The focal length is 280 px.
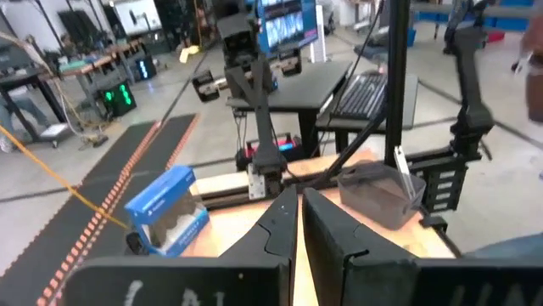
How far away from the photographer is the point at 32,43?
358.0cm

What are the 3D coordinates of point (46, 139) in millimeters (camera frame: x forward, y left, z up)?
(3833, 3205, 227)

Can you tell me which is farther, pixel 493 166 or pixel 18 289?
pixel 493 166

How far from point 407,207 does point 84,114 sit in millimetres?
4988

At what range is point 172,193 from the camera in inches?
26.17

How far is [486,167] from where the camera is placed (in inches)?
81.11

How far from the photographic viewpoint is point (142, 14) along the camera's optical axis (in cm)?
527.9

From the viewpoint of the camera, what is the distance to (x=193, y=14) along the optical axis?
5.894 metres

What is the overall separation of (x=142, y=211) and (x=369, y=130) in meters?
0.607

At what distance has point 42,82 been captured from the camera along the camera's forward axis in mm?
3727

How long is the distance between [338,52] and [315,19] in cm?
325.9

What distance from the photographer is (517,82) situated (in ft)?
10.525

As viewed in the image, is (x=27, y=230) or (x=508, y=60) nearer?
(x=27, y=230)

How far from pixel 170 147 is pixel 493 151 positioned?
313.5 cm

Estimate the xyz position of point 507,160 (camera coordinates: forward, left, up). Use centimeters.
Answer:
(209.5, -180.6, -3.3)

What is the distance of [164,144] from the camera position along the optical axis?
328.1cm

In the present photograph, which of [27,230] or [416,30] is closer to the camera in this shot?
[27,230]
